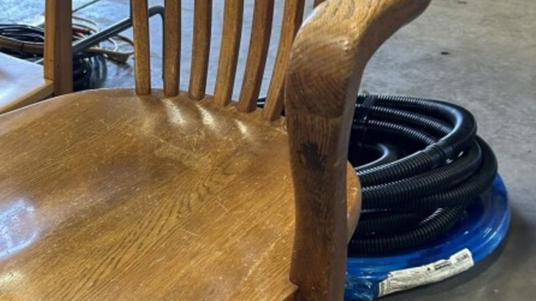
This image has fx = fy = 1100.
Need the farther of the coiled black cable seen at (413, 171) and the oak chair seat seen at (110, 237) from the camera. The coiled black cable
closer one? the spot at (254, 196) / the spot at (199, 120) The spot at (254, 196)
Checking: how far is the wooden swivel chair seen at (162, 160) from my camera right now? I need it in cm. 125 cm
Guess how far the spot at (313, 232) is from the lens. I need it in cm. 99 cm
